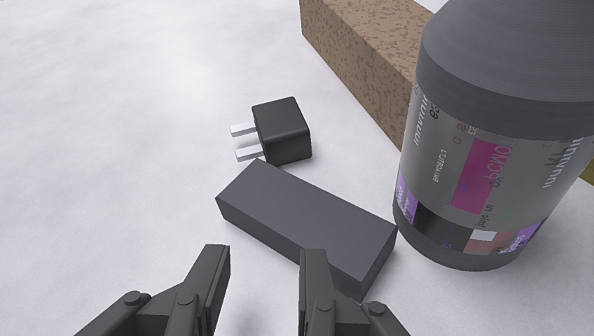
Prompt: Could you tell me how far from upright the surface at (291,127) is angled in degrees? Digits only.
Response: 89

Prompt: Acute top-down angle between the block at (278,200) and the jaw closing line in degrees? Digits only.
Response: 34

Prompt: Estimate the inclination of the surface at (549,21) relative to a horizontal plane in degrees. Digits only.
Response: 55

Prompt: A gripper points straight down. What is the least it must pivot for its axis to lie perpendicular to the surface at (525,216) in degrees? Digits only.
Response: 90

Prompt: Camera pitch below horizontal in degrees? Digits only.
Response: 47

